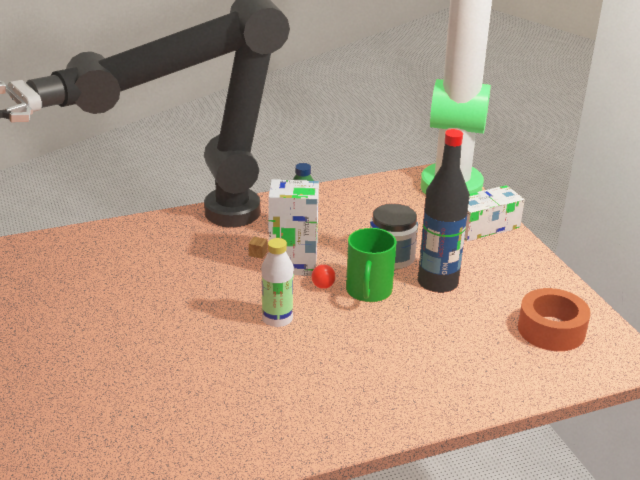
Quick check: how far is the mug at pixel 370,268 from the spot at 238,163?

0.37 meters

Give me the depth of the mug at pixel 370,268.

1.63 meters

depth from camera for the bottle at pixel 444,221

1.64 meters

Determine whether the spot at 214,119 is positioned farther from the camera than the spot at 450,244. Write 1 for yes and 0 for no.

1

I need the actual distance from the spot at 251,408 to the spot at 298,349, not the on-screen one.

0.16 meters

